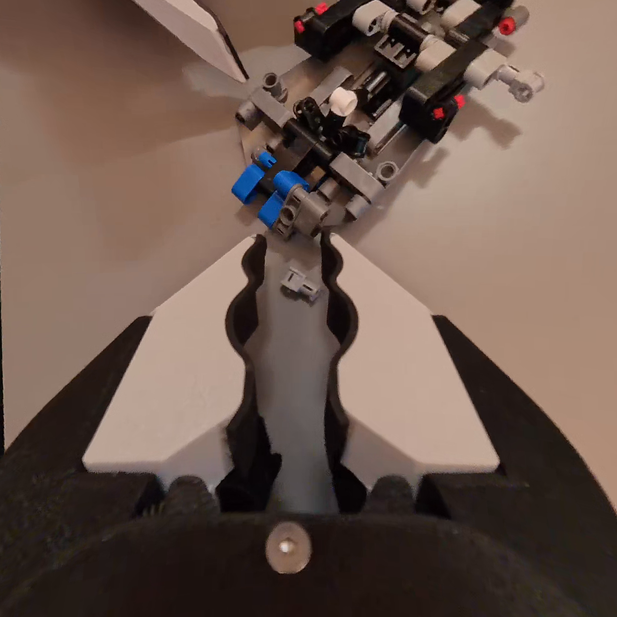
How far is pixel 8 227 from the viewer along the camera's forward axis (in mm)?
190

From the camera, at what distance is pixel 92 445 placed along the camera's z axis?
6.6cm

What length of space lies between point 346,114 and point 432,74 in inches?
1.29

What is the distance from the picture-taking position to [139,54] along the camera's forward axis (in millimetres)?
186

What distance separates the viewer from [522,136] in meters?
0.15

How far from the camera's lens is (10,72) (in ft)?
0.65

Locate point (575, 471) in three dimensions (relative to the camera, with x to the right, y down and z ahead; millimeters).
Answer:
(42, 25, 67)

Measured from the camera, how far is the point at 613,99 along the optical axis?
147mm

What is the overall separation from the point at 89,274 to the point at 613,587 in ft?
0.65

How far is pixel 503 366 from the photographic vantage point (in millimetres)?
148

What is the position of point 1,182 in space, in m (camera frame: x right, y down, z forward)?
(-0.161, -0.067, 0.193)

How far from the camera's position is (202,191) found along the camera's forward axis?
17.4 cm

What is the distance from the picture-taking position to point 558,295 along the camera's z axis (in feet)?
0.48

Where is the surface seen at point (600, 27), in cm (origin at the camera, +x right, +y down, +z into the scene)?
(11.4, -11.2, 15.0)
